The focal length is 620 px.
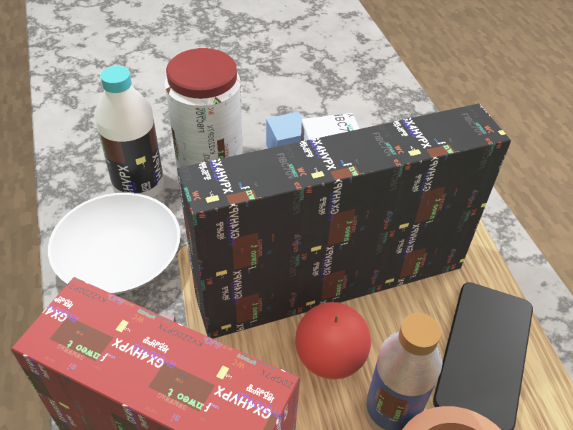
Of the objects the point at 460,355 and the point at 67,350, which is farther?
the point at 460,355

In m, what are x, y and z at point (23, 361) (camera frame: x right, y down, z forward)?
(-0.157, 0.088, 0.372)

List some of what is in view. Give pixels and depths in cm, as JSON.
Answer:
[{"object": "bottle", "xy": [128, 135], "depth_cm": 67.4}, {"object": "bowl", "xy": [114, 241], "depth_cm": 70.4}, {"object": "jar", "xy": [204, 106], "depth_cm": 67.6}, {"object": "phone", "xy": [485, 355], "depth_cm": 61.6}]

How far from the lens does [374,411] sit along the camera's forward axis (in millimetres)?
548

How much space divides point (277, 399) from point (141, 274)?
361 mm

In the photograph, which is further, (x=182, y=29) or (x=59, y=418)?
(x=182, y=29)

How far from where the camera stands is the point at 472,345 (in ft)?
2.042

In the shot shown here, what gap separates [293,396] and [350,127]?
437 mm

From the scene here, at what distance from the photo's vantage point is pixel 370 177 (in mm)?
525

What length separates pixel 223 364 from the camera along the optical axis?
0.363 m

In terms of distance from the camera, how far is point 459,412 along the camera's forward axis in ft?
1.751

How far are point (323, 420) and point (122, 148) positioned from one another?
35.7cm

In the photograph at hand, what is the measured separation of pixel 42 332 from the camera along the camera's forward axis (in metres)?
0.374

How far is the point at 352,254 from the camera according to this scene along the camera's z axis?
0.602m

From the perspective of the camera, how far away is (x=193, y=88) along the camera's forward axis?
664mm

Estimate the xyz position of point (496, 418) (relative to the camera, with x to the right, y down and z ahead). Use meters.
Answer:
(0.193, 0.187, 0.573)

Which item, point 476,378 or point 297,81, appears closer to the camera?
point 476,378

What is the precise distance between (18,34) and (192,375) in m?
2.013
